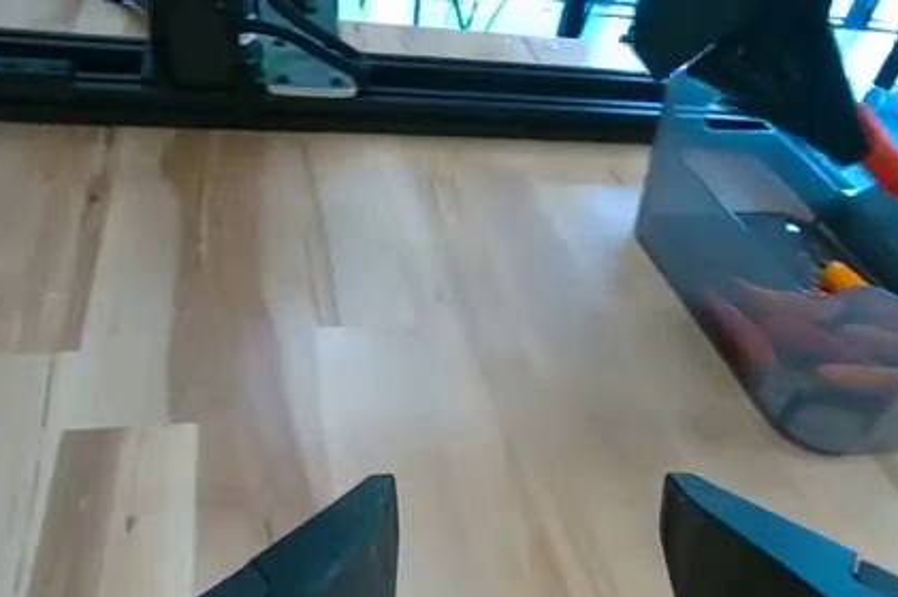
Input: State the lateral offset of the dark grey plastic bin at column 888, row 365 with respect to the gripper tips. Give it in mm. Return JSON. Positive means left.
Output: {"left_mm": -138}
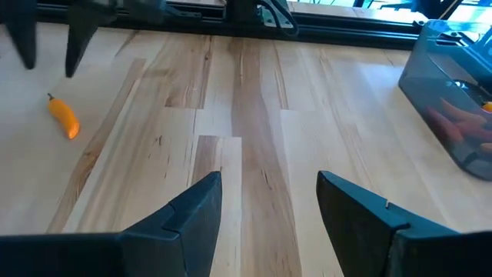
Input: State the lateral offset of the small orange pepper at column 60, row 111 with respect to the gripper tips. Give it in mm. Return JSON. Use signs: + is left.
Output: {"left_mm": 201}
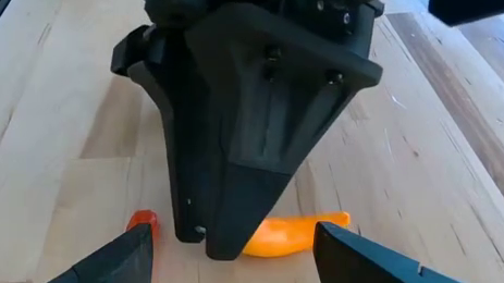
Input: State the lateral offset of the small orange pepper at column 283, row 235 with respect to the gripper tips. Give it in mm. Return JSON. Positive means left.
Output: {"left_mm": -22}
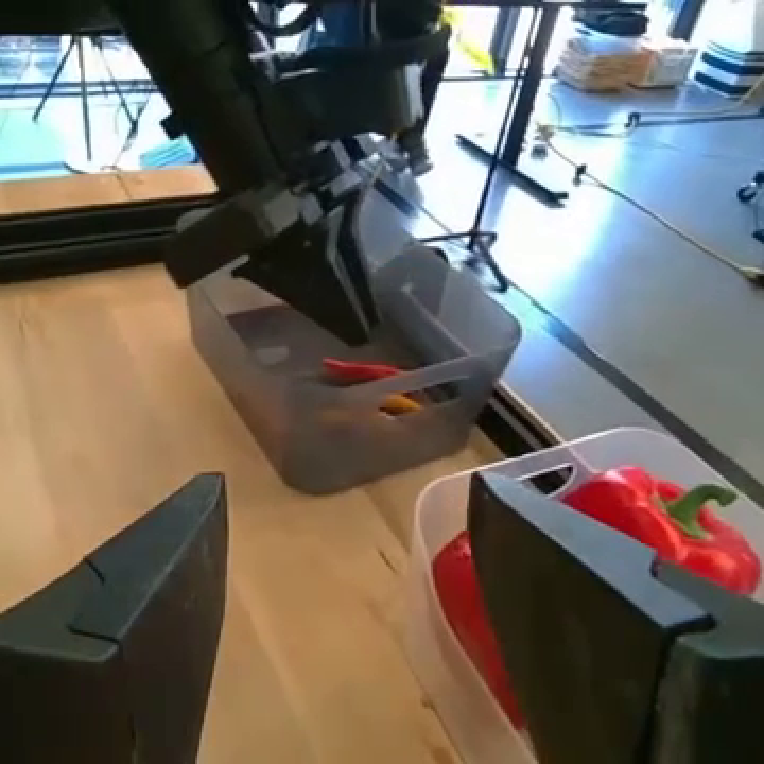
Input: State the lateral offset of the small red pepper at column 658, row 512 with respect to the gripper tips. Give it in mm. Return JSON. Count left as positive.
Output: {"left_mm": -129}
